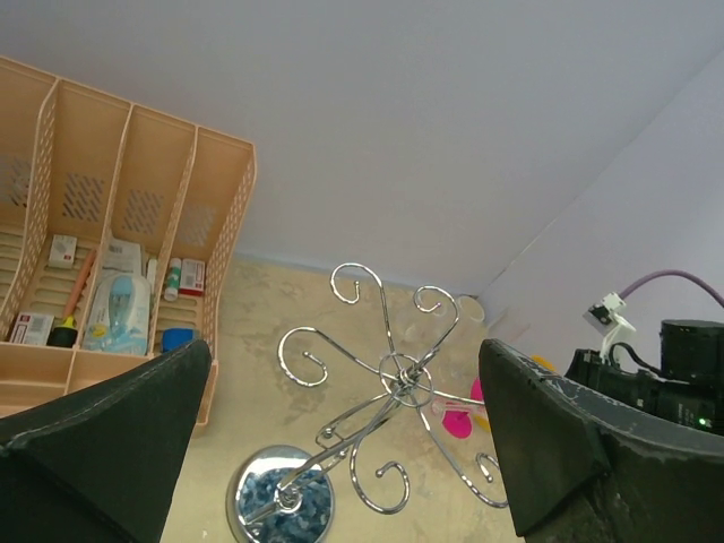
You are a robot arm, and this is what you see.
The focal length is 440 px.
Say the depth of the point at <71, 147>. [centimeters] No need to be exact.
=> 58 centimeters
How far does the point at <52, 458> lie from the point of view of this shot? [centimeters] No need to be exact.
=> 7 centimeters
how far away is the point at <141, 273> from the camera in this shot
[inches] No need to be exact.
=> 27 inches
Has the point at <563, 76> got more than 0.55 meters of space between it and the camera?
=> yes
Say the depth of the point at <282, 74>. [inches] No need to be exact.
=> 26 inches
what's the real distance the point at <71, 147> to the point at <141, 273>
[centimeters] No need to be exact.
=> 20 centimeters
